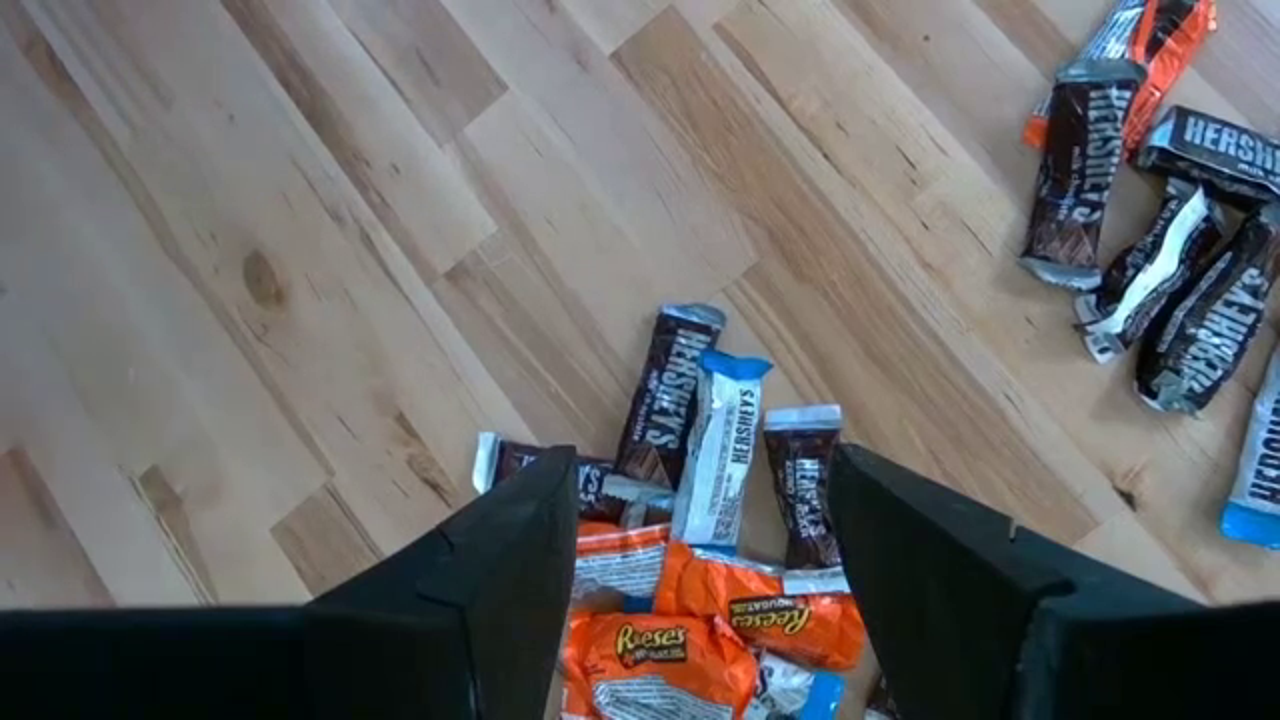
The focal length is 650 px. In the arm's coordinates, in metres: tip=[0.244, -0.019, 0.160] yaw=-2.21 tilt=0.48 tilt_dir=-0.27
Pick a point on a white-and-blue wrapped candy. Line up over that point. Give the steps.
White-and-blue wrapped candy: pixel (723, 451)
Going straight down, the gripper lands at: (750, 441)
Error right in the image ≈ -0.011 m
Error up in the image ≈ -0.003 m
Image right, in the arm's axes = (cos(yaw), sin(yaw)) = (cos(-2.21), sin(-2.21)) = (-0.597, -0.803)
Image up, in the arm's axes = (-sin(yaw), cos(yaw)) = (0.803, -0.597)
Move = error right × image right + error up × image up = -0.011 × (-0.597, -0.803) + (-0.003) × (0.803, -0.597) = (0.004, 0.011) m
New position = tip + move = (0.244, -0.019) + (0.004, 0.011) = (0.248, -0.008) m
Distance to move = √(0.004² + 0.011²) = 0.012 m
Lined up before the move (within 0.02 m)? 0.012 < 0.02, so yes
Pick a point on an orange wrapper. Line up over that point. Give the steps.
Orange wrapper: pixel (649, 651)
Going straight down, the gripper lands at: (750, 441)
Error right in the image ≈ -0.039 m
Error up in the image ≈ -0.081 m
Image right, in the arm's axes = (cos(yaw), sin(yaw)) = (cos(-2.21), sin(-2.21)) = (-0.597, -0.803)
Image up, in the arm's axes = (-sin(yaw), cos(yaw)) = (0.803, -0.597)
Move = error right × image right + error up × image up = -0.039 × (-0.597, -0.803) + (-0.081) × (0.803, -0.597) = (-0.042, 0.080) m
New position = tip + move = (0.244, -0.019) + (-0.042, 0.080) = (0.202, 0.061) m
Distance to move = √((-0.042)² + 0.080²) = 0.090 m
Lined up before the move (within 0.02 m)? 0.090 ≥ 0.02, so no
